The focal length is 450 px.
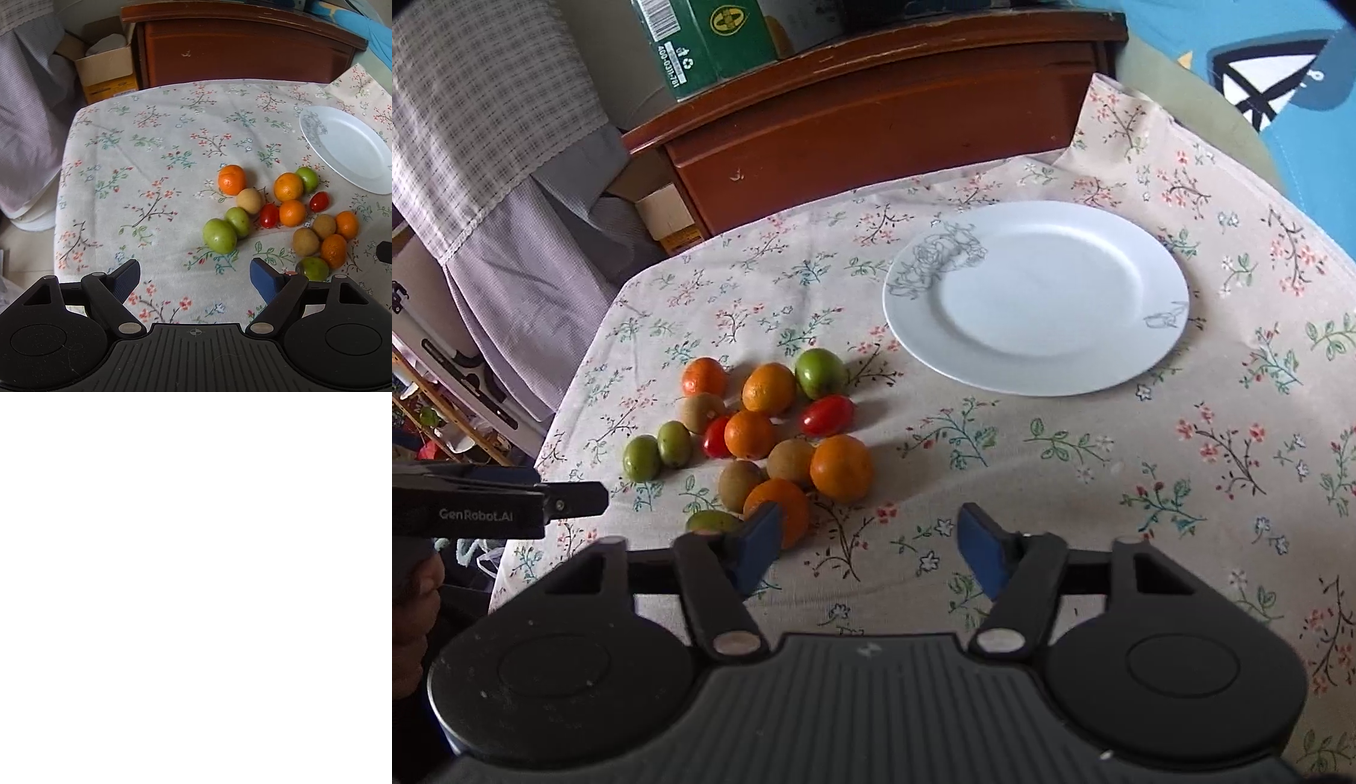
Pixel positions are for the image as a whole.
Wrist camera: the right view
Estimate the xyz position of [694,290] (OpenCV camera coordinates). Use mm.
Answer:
(-179, -118, 424)

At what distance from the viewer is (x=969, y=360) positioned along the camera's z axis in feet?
0.813

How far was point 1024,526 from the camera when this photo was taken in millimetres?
190

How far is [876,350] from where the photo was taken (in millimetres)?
290

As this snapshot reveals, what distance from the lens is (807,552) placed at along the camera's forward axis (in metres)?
0.214

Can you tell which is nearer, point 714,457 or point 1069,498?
point 1069,498

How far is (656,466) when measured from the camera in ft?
0.869

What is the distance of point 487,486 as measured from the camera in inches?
5.67

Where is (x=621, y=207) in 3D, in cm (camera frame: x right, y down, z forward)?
(-36.4, -29.1, 54.2)

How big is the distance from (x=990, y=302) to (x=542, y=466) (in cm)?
38.9

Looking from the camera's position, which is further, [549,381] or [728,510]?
[549,381]

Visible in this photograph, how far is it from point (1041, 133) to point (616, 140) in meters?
0.650

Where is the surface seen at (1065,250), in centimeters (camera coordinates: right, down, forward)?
(14.5, -11.5, 29.5)

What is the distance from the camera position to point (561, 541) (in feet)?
0.857

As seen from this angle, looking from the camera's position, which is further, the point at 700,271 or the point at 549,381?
the point at 549,381

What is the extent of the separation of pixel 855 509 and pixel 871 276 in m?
0.195

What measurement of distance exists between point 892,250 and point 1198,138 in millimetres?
263

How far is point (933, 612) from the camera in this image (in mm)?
177

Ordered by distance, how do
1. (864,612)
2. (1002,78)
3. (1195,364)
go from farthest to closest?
(1002,78), (1195,364), (864,612)

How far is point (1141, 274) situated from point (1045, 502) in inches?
7.03

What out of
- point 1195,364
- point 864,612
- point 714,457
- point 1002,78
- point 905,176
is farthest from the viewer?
point 905,176

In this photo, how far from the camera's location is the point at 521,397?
0.648 m

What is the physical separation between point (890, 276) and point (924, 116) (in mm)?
189
